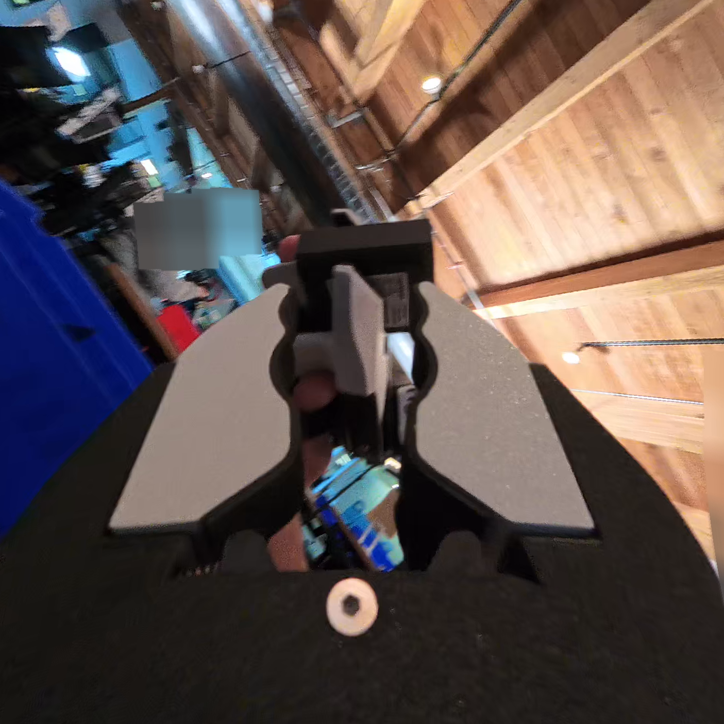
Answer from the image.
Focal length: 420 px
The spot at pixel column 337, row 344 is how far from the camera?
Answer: The camera is 0.16 m from the spot at pixel column 337, row 344.
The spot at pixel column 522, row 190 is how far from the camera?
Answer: The camera is 3.21 m from the spot at pixel column 522, row 190.
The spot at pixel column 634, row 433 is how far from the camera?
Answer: The camera is 3.48 m from the spot at pixel column 634, row 433.
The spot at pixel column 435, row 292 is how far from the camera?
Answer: The camera is 0.12 m from the spot at pixel column 435, row 292.
